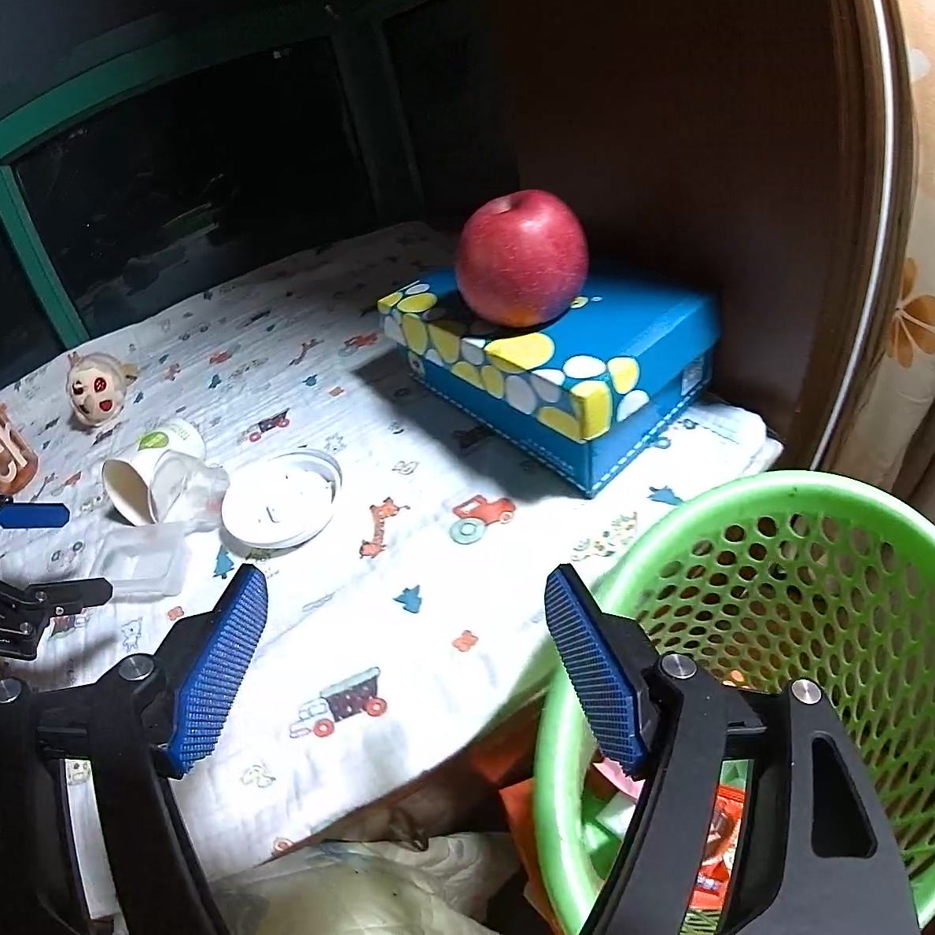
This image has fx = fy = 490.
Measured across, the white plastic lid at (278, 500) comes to 9.1 cm.
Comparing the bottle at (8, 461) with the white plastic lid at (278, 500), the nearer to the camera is the white plastic lid.
